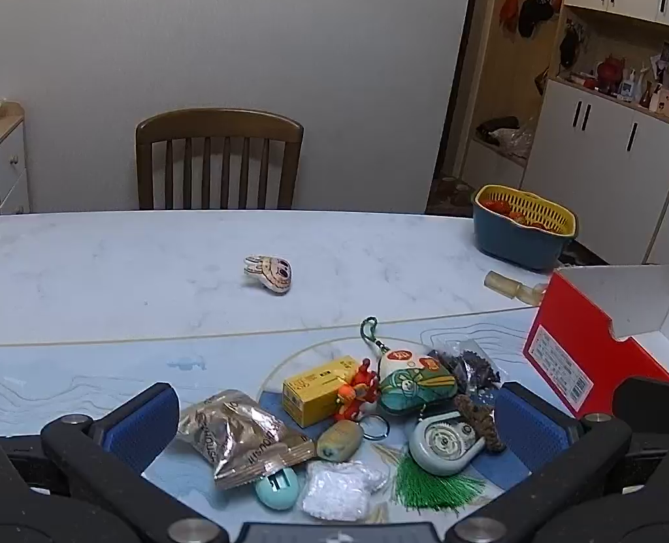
Operator: Need to know the nearer one: the small rabbit charm @ (270, 275) or the wooden chair @ (219, 124).
Robot: Should be the small rabbit charm.
Operator: Need to know the nearer one: the green plush charm @ (415, 384) or the foil snack packet @ (239, 443).
Robot: Should be the foil snack packet.
Operator: Need to know the nearer one: the open red box @ (637, 352) or the white pouch @ (340, 492).
Robot: Should be the white pouch.
Operator: Need to know the nearer one: point (321, 10) or the round tape dispenser @ (445, 446).
Robot: Should be the round tape dispenser @ (445, 446).
